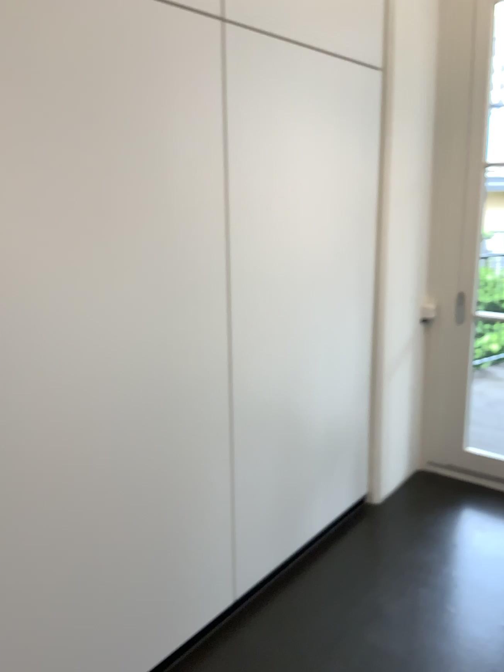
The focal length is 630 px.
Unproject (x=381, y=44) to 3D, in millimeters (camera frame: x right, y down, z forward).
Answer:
(583, -1311, 2802)

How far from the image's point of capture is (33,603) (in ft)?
5.51

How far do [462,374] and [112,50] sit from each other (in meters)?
2.57

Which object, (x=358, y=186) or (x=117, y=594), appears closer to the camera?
(x=117, y=594)

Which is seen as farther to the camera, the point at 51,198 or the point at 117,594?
the point at 117,594

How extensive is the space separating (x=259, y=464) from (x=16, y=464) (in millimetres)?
1114

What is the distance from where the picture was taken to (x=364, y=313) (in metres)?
3.04

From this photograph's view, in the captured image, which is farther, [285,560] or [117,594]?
[285,560]

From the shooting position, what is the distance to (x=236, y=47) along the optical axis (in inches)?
80.6

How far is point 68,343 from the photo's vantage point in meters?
1.66

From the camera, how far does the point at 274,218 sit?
2.34 metres

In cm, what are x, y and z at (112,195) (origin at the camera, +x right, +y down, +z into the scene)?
(-38, -39, 172)

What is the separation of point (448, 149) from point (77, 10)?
7.40 feet

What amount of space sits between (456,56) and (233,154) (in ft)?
5.64

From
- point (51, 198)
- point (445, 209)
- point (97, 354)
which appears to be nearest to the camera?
point (51, 198)

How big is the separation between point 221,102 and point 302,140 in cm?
50

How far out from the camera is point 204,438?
7.17 ft

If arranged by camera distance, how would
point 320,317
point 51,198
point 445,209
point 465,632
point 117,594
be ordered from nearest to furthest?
point 51,198
point 117,594
point 465,632
point 320,317
point 445,209

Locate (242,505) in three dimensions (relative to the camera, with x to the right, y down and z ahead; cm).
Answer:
(-4, 66, 242)

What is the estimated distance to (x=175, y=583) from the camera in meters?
2.16

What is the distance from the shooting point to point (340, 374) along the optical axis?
2925 millimetres

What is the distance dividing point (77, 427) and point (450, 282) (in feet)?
7.68

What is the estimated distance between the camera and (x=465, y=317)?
3.39m
